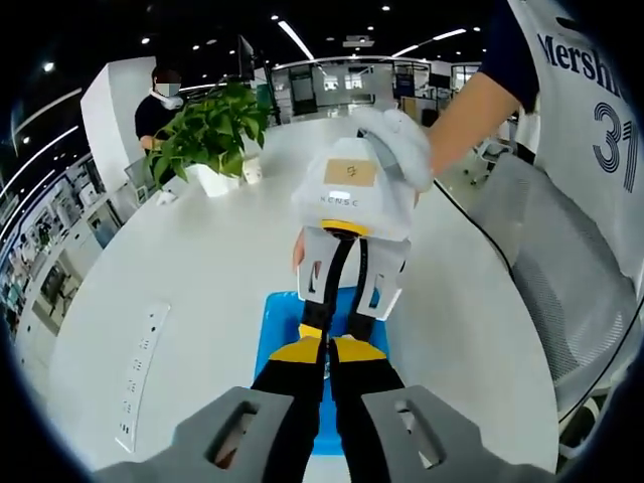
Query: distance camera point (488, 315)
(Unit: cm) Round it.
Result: The depth is 21 centimeters.
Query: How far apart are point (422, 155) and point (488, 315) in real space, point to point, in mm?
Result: About 250 millimeters.
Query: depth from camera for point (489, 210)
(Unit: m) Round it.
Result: That's 0.34 meters.
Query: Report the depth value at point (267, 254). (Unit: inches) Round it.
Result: Roughly 14 inches.
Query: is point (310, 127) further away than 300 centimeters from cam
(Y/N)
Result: N
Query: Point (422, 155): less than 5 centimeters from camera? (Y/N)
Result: N
